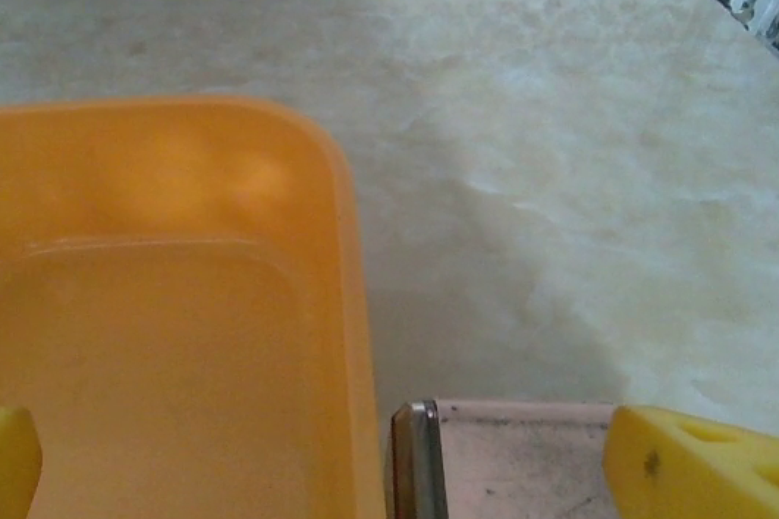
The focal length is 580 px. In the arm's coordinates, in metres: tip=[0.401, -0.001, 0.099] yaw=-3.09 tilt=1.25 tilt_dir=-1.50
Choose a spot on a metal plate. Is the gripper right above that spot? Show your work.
Metal plate: at (511, 478)
Where the gripper would land: (330, 489)
Gap right in the image ≈ 0.037 m
Gap up in the image ≈ 0.004 m
Image right, in the arm's axes = (cos(yaw), sin(yaw)) = (cos(-3.09), sin(-3.09)) = (-0.999, -0.052)
Image up, in the arm's axes = (-sin(yaw), cos(yaw)) = (0.052, -0.999)
Move = gap right × image right + gap up × image up = 0.037 × (-0.999, -0.052) + 0.004 × (0.052, -0.999) = (-0.037, -0.006) m
Target = tip + move = (0.401, -0.001) + (-0.037, -0.006) = (0.364, -0.007) m
Length of the move = √((-0.037)² + (-0.006)²) = 0.037 m
Lined up (within 0.02 m)? 0.037 ≥ 0.02, so no
